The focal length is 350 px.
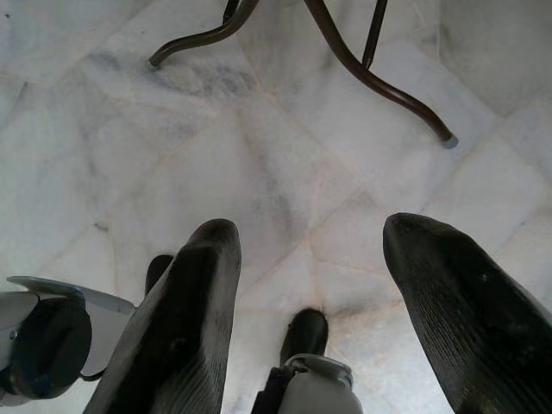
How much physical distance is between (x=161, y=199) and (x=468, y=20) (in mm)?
741

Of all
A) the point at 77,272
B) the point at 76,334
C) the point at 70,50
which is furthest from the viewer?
the point at 70,50

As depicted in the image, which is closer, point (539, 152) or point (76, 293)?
point (76, 293)

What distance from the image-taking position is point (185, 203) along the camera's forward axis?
0.690 metres

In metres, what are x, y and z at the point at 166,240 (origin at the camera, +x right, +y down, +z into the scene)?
(-0.216, 0.069, 0.679)

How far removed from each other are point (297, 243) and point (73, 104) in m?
0.572

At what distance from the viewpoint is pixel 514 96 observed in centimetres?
69.0

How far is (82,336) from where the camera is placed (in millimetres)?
327

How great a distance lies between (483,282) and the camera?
63mm

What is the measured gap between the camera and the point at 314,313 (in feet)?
2.068

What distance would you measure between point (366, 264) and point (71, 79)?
2.458ft

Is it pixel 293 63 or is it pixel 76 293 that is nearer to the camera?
pixel 76 293

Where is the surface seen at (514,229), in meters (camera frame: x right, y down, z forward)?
(0.436, 0.046, 0.641)

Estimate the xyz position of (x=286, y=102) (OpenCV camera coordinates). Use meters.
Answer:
(0.020, -0.210, 0.714)

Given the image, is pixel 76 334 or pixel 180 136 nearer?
pixel 76 334

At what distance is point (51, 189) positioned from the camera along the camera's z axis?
2.363ft

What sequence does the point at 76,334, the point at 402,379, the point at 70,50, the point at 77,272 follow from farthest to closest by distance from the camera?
the point at 70,50, the point at 77,272, the point at 402,379, the point at 76,334

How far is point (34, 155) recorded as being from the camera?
74.1 cm

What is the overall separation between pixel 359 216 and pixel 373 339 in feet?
0.725

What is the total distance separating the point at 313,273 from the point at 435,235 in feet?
1.908

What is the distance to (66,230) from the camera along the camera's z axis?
2.296 ft

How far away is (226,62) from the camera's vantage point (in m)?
0.742

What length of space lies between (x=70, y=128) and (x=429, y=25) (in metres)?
0.794
